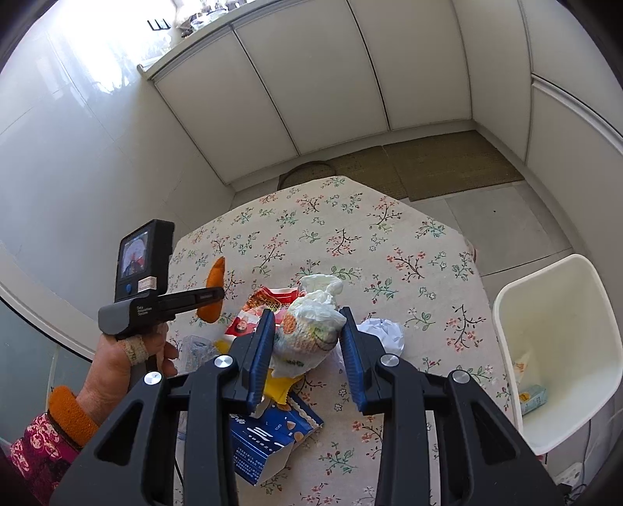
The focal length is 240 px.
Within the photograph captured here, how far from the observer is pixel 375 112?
797mm

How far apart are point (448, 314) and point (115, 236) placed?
0.765 m

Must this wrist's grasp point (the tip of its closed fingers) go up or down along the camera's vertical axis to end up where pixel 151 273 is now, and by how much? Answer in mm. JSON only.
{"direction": "up", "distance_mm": 21}

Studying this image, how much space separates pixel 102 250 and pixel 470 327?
0.776 metres

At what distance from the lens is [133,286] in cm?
19.5

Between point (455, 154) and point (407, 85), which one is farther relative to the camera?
point (455, 154)

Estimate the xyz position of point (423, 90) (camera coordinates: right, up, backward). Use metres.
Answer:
(0.455, 0.652, -0.685)

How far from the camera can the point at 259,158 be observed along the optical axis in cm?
98.8

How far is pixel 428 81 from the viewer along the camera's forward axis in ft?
2.135

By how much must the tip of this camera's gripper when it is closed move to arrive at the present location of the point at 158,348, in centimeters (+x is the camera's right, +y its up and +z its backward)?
(-13.4, -4.5, -4.4)

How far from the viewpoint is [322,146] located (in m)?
0.940

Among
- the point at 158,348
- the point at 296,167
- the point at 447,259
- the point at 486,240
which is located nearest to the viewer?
the point at 158,348

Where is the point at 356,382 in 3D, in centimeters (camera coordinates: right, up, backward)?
(1.8, -4.4, -7.6)

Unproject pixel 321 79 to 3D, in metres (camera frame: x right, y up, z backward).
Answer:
(0.054, 0.651, -0.698)

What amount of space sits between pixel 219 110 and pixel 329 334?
992 mm

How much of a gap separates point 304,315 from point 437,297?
217 mm

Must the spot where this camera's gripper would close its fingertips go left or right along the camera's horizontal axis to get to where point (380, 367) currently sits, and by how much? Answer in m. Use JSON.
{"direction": "right", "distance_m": 0.025}

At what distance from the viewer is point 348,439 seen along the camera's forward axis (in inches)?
7.95

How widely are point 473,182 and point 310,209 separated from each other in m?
0.633

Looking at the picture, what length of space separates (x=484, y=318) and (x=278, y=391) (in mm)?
253

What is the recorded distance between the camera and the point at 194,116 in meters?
0.797

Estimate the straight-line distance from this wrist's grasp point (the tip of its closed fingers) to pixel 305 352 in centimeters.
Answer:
1.9

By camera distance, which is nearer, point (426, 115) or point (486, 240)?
point (486, 240)

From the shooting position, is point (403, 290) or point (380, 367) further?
point (403, 290)

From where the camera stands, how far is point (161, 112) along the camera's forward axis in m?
0.705

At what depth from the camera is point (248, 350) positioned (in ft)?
0.301

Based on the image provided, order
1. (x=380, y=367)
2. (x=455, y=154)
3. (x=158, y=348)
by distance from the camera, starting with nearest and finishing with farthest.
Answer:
(x=380, y=367) < (x=158, y=348) < (x=455, y=154)
